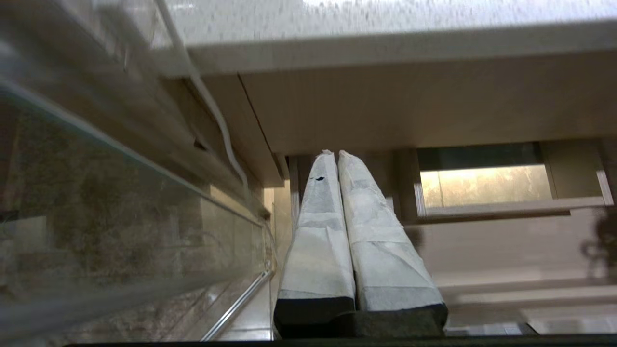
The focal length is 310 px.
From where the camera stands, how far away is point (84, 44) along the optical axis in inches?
7.29

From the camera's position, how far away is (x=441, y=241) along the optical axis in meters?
0.728

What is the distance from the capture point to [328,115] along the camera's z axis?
378 mm

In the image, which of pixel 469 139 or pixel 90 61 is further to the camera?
pixel 469 139

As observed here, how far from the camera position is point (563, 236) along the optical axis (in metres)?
0.732

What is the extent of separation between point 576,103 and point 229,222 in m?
0.537

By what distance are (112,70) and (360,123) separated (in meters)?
0.279

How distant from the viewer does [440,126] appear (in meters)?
0.427

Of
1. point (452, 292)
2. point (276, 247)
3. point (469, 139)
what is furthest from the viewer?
point (276, 247)

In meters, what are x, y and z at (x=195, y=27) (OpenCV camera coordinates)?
(-0.085, -0.113, 0.232)

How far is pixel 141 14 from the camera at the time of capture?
0.221m

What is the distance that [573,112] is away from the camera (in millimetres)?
408

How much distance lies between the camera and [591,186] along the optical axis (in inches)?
25.50

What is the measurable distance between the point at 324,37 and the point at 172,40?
0.111m

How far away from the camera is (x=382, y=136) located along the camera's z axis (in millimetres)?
456

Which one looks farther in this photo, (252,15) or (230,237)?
(230,237)

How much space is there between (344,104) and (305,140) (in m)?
0.119

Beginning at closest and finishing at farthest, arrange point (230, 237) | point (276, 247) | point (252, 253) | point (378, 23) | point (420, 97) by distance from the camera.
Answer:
point (378, 23)
point (420, 97)
point (230, 237)
point (252, 253)
point (276, 247)

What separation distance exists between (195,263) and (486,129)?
44.9cm

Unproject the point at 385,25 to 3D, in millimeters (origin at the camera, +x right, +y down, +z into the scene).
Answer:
(57, -114, 231)

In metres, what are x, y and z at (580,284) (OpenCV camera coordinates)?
(0.567, 0.219, 0.650)

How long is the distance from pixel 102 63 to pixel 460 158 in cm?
79.9

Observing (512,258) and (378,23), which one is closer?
(378,23)
